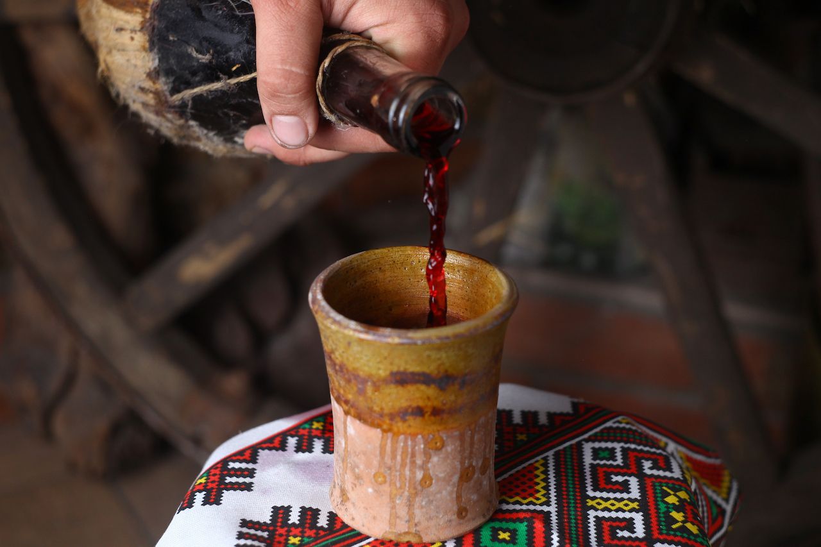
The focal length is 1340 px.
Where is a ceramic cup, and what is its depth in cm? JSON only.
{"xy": [412, 390], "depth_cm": 48.1}
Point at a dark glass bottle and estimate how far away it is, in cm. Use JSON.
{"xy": [390, 99], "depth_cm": 45.2}
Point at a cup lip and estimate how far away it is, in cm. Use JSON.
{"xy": [411, 334], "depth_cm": 46.5}
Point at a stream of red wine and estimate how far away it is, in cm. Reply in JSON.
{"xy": [434, 201], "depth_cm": 49.5}
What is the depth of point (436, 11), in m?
0.536
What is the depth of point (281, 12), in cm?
49.8
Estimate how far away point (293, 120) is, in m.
0.526
